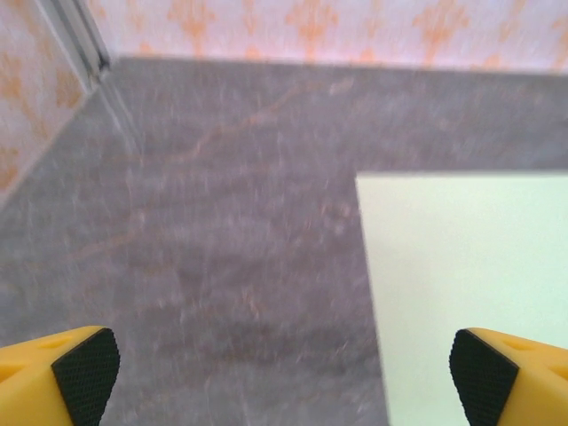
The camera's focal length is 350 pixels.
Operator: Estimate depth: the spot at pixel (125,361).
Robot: 0.211 m from the camera.
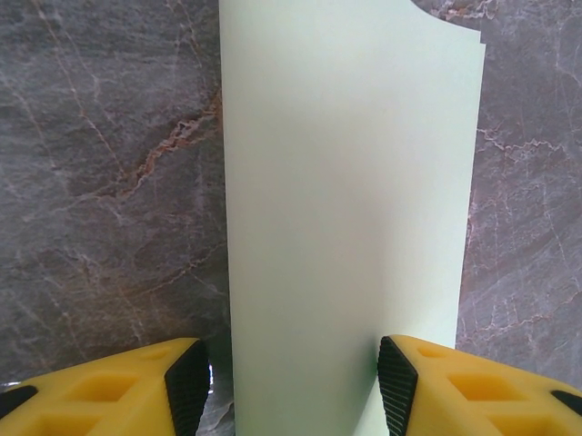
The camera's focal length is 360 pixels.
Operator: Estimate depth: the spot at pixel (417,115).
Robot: 0.102 m from the camera.
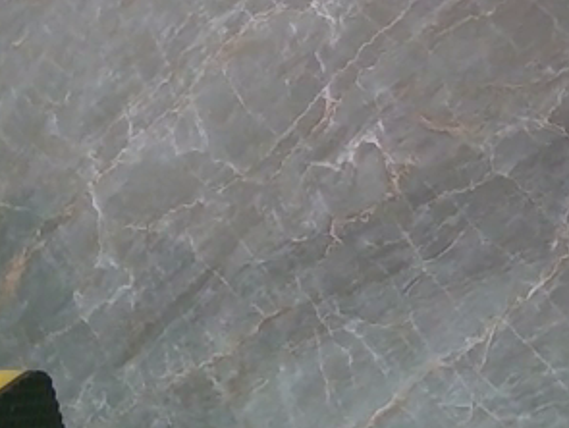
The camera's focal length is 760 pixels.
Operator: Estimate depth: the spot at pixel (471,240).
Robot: 0.258 m from the camera.
